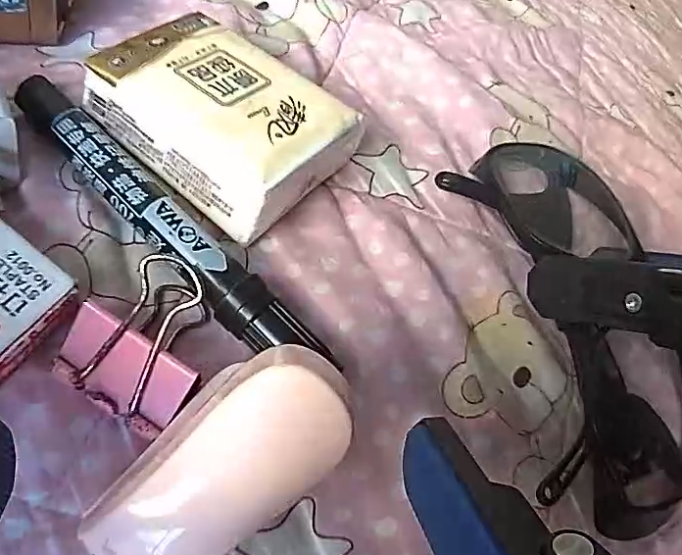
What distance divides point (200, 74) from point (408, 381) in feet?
0.353

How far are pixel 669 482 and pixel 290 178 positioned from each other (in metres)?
0.149

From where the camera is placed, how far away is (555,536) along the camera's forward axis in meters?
0.081

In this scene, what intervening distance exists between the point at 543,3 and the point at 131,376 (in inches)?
13.67

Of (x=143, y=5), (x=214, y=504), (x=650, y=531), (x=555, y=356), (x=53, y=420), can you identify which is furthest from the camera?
(x=143, y=5)

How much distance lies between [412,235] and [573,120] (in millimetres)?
132

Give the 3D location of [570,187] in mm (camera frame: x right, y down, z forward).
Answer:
(92, -34, 225)

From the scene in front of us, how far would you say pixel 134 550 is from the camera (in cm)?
9.9

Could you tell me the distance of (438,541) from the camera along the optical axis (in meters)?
0.097

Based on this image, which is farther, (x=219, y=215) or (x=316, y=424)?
(x=219, y=215)

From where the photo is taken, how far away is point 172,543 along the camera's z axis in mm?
100

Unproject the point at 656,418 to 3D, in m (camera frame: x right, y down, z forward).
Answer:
(0.100, 0.043, 0.167)

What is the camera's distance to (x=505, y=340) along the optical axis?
182mm

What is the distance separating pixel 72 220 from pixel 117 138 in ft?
0.101

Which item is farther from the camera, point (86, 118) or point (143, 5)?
point (143, 5)

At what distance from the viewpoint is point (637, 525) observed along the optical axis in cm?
15.2

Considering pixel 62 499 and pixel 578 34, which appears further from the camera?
pixel 578 34

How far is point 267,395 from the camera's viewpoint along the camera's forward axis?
0.103m

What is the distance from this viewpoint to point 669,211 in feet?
0.834

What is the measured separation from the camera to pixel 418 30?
27.3cm

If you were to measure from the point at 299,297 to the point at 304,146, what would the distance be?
0.138ft

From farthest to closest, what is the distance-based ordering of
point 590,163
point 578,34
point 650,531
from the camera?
point 578,34, point 590,163, point 650,531

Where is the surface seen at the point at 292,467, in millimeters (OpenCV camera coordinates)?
(-8, 34, 105)
